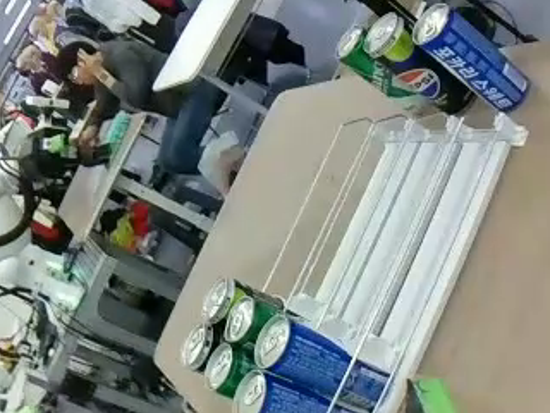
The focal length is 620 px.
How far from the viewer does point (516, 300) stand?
1.704 feet

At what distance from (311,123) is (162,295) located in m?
1.953

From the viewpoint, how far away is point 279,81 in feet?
12.002

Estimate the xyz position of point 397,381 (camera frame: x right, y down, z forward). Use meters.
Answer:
(0.120, 0.168, 0.586)

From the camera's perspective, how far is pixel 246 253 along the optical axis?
102.9 cm

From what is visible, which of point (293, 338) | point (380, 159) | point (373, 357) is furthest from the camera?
point (380, 159)

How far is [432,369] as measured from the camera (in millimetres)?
566

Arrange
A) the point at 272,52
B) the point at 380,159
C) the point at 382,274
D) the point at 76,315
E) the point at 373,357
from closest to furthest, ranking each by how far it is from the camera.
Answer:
1. the point at 373,357
2. the point at 382,274
3. the point at 380,159
4. the point at 76,315
5. the point at 272,52

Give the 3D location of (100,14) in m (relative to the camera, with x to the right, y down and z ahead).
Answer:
(-1.140, -1.274, 3.908)

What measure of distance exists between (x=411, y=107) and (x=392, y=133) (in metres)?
0.041

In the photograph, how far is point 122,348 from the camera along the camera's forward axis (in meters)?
2.648

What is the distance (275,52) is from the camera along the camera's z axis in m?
3.434

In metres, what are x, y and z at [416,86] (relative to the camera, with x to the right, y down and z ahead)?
(0.162, -0.137, 0.698)

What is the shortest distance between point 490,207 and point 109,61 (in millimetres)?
2489

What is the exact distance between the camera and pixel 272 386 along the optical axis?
53.2 centimetres

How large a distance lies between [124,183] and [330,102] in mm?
1608

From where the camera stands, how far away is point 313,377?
54.7 cm

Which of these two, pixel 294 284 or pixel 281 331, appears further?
pixel 294 284

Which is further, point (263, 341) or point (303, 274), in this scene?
point (303, 274)

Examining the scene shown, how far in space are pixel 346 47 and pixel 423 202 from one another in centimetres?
21.0

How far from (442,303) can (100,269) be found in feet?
6.914

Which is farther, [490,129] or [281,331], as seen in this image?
[490,129]

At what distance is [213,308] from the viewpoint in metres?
0.669
